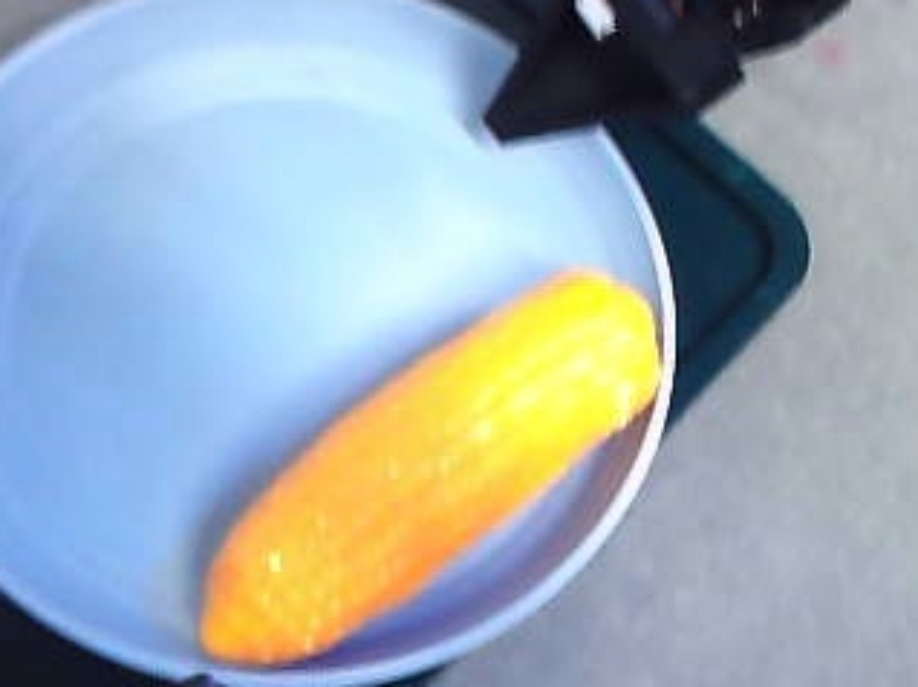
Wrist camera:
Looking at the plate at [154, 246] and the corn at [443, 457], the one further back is the plate.
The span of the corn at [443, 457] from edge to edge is 4.6 cm.
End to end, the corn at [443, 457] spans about 13.9 cm.
